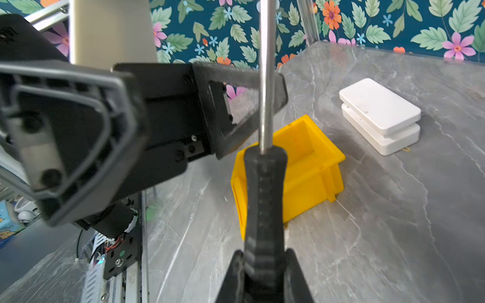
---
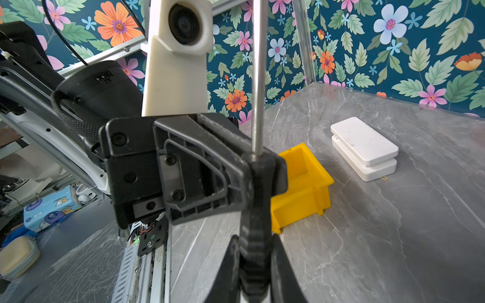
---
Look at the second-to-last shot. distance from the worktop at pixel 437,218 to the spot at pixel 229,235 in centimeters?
Best guess: 29.8 cm.
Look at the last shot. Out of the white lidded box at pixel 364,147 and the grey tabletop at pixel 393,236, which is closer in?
The grey tabletop, I think.
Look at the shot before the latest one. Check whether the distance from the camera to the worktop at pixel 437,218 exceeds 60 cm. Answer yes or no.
no
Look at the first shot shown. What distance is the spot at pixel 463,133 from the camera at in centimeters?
30.0 cm or so.
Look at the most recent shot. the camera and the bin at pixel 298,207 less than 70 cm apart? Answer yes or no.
yes
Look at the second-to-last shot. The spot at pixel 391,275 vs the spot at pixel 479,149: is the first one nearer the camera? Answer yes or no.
yes
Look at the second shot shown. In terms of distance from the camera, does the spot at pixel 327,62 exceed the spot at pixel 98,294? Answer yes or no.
yes
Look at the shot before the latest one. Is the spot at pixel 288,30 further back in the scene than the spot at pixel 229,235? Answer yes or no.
yes
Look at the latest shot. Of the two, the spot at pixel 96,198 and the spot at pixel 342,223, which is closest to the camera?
The spot at pixel 342,223, by the look of it.
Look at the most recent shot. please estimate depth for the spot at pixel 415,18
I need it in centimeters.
Estimated at 40.1 cm.
